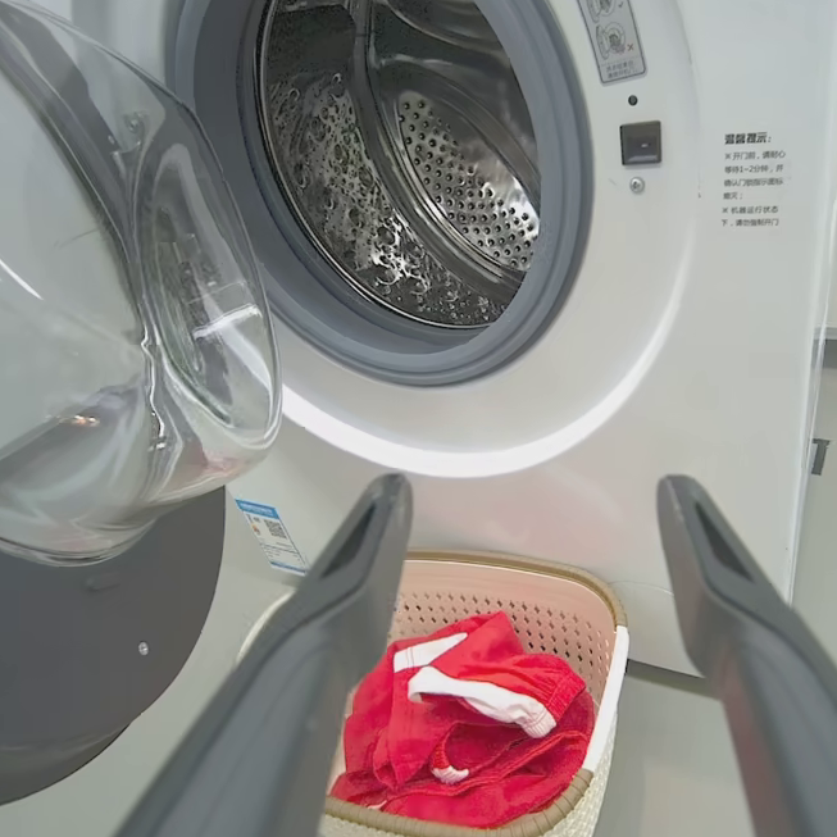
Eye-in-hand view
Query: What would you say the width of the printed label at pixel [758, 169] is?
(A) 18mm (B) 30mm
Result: (B)
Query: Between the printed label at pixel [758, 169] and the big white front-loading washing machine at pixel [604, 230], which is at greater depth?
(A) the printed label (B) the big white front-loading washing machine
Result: (B)
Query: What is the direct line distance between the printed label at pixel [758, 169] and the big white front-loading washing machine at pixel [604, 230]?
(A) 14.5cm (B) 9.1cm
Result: (B)
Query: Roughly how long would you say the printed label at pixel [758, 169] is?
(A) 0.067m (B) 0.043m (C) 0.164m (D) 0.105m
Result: (B)
